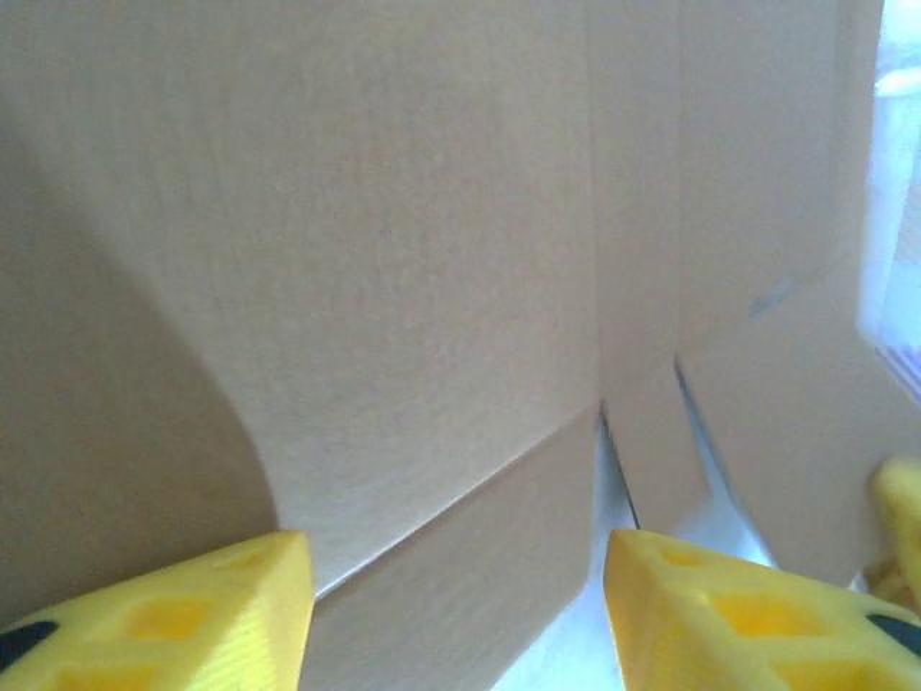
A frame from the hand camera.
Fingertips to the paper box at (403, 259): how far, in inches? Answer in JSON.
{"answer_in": 2.1}
